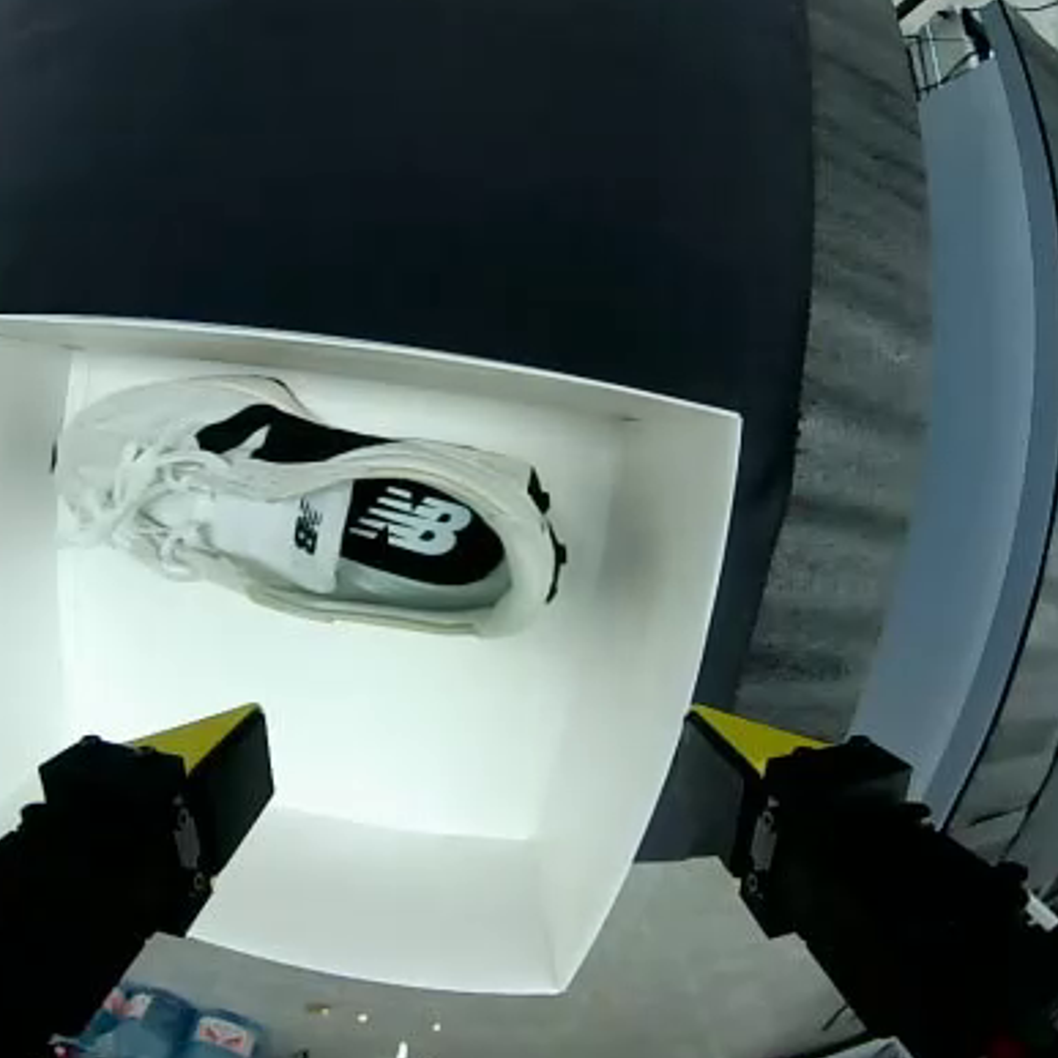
Would a gripper nudging the shoe seen at 220,482 straight to the image's vertical midline push it left or right?
A) left
B) right
B
If x-coordinates increased from the right edge toward the left edge, would the shoe seen at 220,482 have a higher x-coordinate than the white shoebox seen at 444,840?
A) yes
B) no
A
In OpenGL-style texture coordinates with v = 0 at the bottom of the image, which has the smaller v, the white shoebox seen at 444,840 or the shoe seen at 220,482?
A) the shoe
B) the white shoebox
B
If pixel rows were numbered from the bottom of the photo upward, which of the shoe seen at 220,482 or the white shoebox seen at 444,840 would sit on a lower-numbered row?
A) the white shoebox
B) the shoe
A
